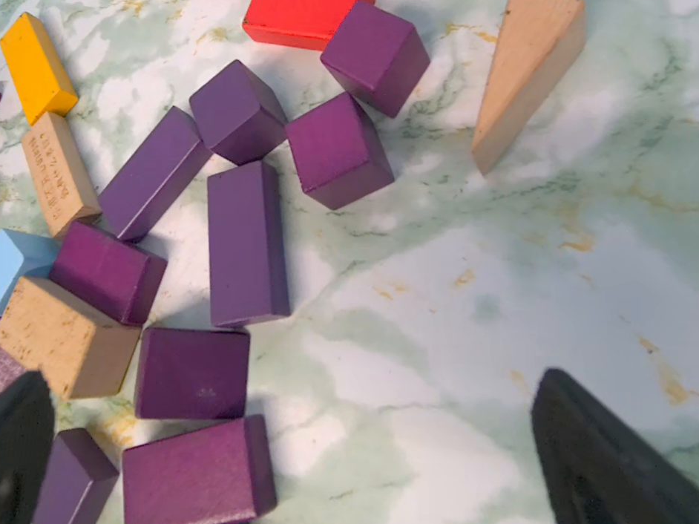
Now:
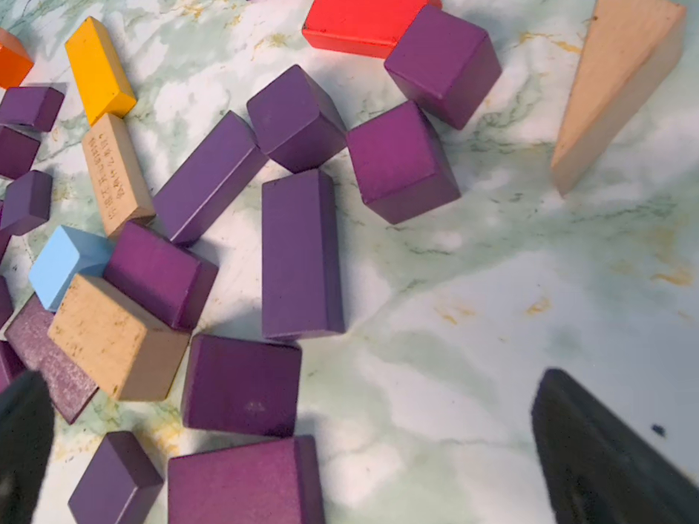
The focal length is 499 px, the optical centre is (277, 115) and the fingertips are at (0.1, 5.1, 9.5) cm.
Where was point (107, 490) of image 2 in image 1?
[63, 487]
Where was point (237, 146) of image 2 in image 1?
[181, 141]
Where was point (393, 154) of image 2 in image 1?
[331, 144]
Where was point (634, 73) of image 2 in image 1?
[541, 63]
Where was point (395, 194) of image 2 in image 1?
[333, 182]
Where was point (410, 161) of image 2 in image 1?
[346, 150]
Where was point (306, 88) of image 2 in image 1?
[248, 82]
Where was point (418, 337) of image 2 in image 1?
[358, 314]
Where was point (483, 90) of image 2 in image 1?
[413, 79]
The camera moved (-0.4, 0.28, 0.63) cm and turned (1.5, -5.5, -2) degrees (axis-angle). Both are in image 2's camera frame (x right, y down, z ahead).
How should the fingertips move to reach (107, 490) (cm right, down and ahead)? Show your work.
In image 1: (63, 487)
Lens distortion: small
With the camera's turn undone = (63, 487) rotated by (-1.5, 5.5, 2) degrees = (101, 487)
Shift in x = 101 - 107 = -6 px, too small to triangulate
Estimated depth ≈ 19.7 cm
Right of the camera ≈ -6.8 cm
Down from the camera ≈ 13.9 cm
From the fingertips = (right, down, depth) - fingertips = (-6.8, 13.9, 19.7) - (0.1, 5.1, 9.5) = (-6.9, 8.8, 10.2) cm
Between the fingers? no
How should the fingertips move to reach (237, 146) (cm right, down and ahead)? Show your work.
In image 1: (181, 141)
Lens distortion: small
With the camera's turn undone = (181, 141) rotated by (-1.5, 5.5, 2) degrees = (229, 151)
Shift in x = 229 - 237 = -8 px, too small to triangulate
Estimated depth ≈ 23.6 cm
Right of the camera = (x - centre x) × depth / focal length = (237 - 277) × 23.6 / 499 = -1.9 cm
Down from the camera = (y - centre y) × depth / focal length = (146 - 115) × 23.6 / 499 = 1.5 cm
From the fingertips = (right, down, depth) - fingertips = (-1.9, 1.5, 23.6) - (0.1, 5.1, 9.5) = (-2.0, -3.6, 14.1) cm
Between the fingers? no
